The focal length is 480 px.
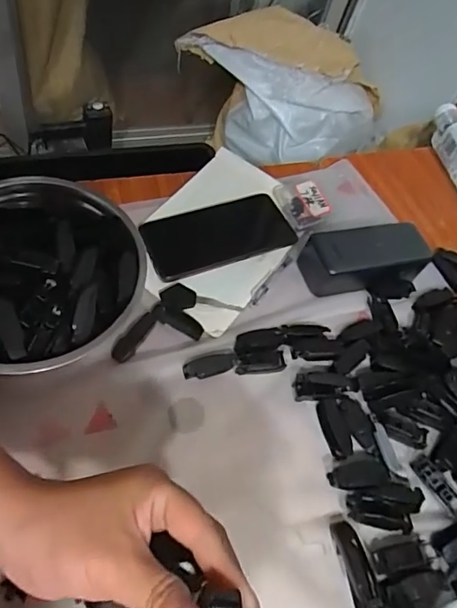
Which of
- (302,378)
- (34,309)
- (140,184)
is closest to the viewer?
(34,309)

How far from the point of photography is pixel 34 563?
0.769 ft

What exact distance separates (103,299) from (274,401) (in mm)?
180

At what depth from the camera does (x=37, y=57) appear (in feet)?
3.92

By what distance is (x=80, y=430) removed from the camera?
1.335 ft

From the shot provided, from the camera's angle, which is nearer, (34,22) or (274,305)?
(274,305)

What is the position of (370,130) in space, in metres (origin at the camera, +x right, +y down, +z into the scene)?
(0.355, -0.442, 1.191)

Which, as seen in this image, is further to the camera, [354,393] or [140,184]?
[140,184]

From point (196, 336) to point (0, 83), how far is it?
4.094 ft

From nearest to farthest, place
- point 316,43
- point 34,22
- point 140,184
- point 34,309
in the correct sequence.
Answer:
point 34,309 < point 140,184 < point 316,43 < point 34,22

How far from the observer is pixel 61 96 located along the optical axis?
1200mm

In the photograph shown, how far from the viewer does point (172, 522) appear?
0.822 ft

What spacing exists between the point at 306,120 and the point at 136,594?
3.344 ft

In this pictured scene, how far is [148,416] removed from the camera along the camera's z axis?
1.388ft

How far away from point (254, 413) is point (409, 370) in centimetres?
15.8

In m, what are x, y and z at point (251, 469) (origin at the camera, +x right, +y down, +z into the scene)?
(0.017, 0.133, 0.415)

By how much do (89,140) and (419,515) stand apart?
1096 millimetres

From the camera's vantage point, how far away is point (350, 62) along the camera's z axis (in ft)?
3.44

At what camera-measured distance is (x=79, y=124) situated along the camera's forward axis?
1103mm

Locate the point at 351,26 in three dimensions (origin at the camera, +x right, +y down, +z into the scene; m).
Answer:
(0.313, -0.711, 1.168)

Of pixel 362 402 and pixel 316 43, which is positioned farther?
pixel 316 43

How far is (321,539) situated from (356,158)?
18.49 inches

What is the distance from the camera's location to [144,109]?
1306 millimetres
